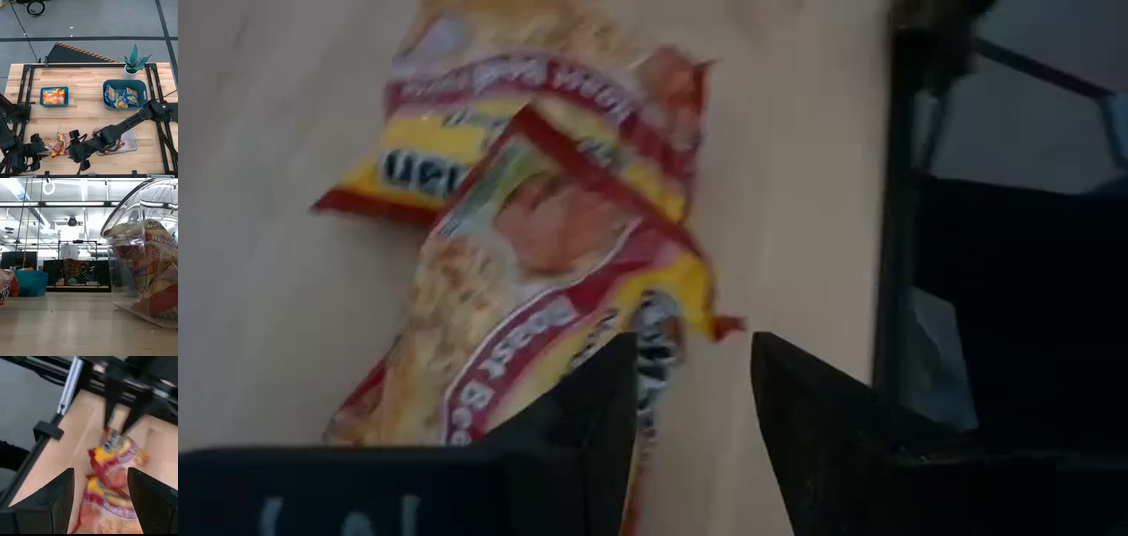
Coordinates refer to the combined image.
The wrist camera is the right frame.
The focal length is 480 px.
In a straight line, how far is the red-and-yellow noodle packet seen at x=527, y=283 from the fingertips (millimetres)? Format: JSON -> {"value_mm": 70}
